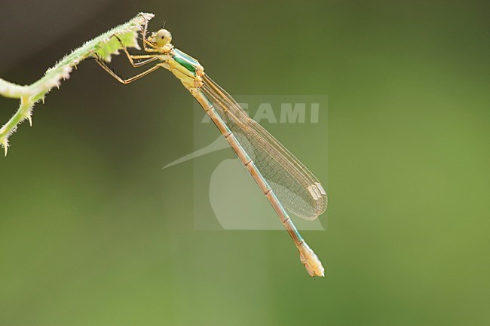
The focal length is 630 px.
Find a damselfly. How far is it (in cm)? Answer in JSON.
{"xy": [242, 138], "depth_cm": 8.1}
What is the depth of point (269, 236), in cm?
10.2
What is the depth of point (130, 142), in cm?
10.2
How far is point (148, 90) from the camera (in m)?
0.101
